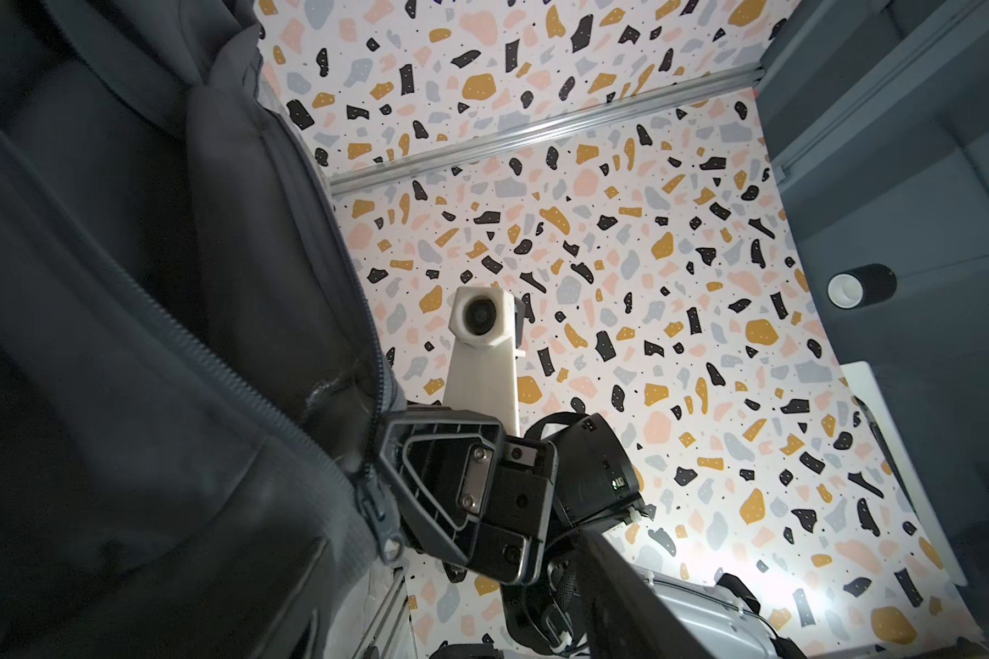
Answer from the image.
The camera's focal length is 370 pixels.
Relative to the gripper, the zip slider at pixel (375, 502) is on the left.
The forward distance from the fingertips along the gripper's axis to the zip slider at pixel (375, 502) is 3 centimetres.
